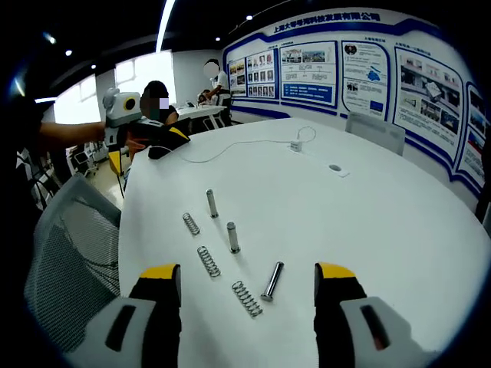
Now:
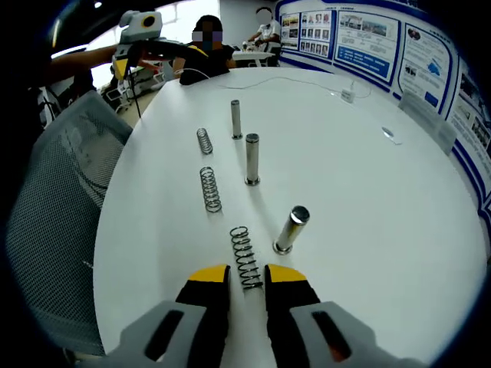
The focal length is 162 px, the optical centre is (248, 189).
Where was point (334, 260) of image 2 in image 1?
[305, 285]
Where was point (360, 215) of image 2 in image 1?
[318, 251]
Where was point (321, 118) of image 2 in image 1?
[276, 179]
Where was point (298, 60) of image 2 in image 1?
[248, 106]
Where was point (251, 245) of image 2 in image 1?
[247, 291]
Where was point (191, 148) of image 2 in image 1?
[181, 229]
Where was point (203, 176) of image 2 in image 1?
[201, 254]
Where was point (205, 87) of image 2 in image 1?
[174, 163]
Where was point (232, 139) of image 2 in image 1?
[210, 217]
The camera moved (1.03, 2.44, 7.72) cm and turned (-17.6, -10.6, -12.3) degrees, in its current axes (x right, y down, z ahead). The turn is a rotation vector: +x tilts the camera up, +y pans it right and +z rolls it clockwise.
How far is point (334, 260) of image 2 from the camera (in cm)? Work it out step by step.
In image 1: (305, 285)
Lens distortion: too large to triangulate
Estimated depth ≈ 12.0 cm
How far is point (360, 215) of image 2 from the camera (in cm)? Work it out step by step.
In image 1: (318, 251)
Lens distortion: too large to triangulate
Estimated depth ≈ 14.6 cm
